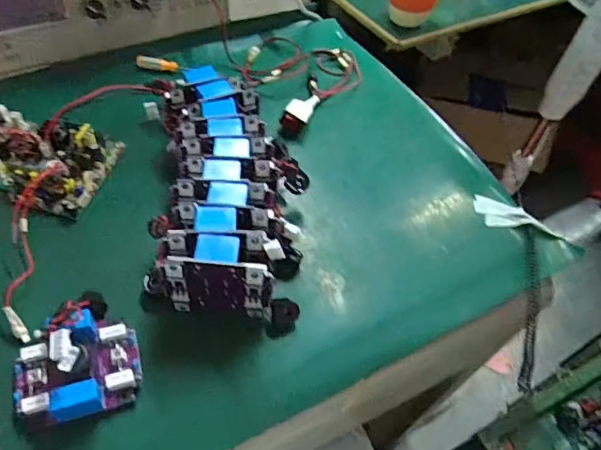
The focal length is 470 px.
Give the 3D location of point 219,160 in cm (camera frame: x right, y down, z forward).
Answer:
(-8.2, -6.5, 47.3)

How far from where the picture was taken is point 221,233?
1.349 ft

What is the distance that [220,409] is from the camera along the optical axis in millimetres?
409

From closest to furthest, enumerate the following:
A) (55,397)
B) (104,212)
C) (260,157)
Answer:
(55,397), (260,157), (104,212)

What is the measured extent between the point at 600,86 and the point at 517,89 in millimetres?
332

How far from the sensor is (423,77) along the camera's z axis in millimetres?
1763

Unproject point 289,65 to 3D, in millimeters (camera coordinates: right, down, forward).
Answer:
(-17, -238, 706)

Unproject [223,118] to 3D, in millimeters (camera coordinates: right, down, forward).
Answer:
(-84, -116, 510)

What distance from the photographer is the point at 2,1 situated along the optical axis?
1.835 ft

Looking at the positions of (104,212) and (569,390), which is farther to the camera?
(569,390)

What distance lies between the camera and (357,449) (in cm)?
58.7

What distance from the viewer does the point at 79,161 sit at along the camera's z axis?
1.754ft

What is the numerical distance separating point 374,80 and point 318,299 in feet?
1.20

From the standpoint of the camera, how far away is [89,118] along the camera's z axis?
0.65m

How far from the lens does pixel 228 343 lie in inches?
16.83

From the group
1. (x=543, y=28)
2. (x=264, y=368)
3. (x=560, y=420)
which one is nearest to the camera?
(x=264, y=368)

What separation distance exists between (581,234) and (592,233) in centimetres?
3.8

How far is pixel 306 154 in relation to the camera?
2.045 ft

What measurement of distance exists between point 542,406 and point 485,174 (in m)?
0.32

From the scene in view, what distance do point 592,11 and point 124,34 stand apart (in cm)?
79.3

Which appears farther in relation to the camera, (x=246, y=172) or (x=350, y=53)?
(x=350, y=53)

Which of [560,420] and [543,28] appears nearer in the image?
[560,420]

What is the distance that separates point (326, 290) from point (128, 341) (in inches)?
7.96
